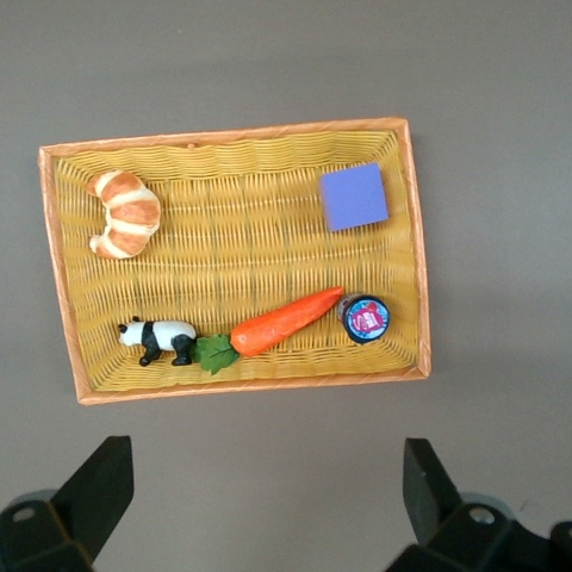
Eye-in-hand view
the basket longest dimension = 398 mm.
